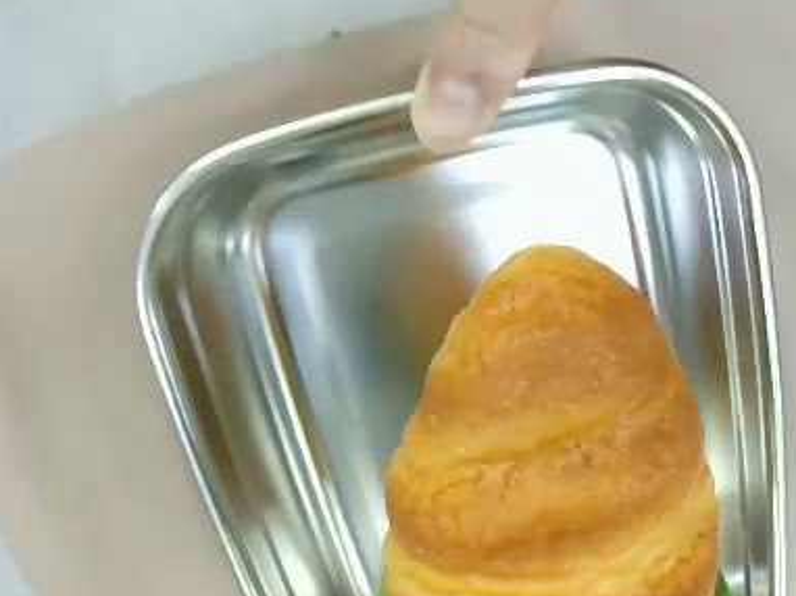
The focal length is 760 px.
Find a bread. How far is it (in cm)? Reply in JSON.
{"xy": [551, 547], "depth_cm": 9.7}
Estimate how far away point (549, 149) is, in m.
0.186
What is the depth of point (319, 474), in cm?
21.2
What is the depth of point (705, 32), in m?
0.182
